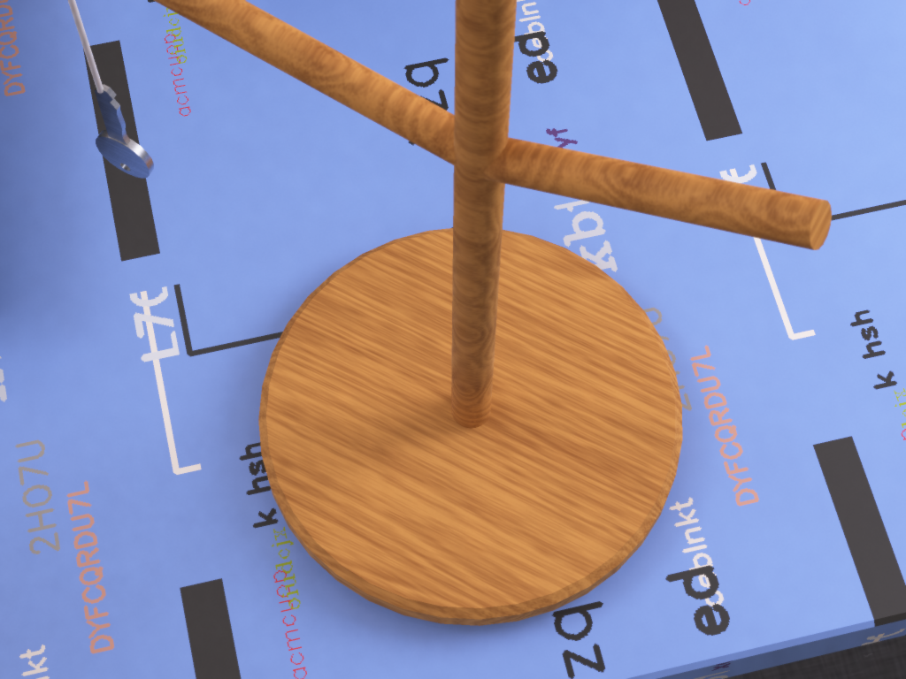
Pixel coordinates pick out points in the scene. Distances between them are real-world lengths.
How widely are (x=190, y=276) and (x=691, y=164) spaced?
0.200 m

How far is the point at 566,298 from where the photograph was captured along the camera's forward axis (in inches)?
25.41

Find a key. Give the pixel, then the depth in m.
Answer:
[119, 140], 0.578 m

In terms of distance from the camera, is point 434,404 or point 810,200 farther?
point 434,404

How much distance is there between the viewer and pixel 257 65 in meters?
0.705

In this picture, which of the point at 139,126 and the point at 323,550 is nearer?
the point at 323,550

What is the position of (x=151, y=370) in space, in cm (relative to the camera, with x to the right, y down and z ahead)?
(-11.2, 1.2, 64.7)

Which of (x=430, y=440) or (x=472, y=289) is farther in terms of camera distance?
(x=430, y=440)

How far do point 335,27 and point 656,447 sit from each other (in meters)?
0.225

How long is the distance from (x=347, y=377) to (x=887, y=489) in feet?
0.654

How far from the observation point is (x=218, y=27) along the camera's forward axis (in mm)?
466

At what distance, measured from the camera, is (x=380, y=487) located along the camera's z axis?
24.15 inches

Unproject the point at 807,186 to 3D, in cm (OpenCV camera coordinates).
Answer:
(13.9, -6.0, 68.2)

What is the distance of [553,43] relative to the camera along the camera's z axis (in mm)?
710

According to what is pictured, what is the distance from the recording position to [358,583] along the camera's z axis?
60.1 cm

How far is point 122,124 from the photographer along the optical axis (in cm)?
56.8

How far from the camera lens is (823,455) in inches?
24.98

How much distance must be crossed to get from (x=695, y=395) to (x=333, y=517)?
142 mm
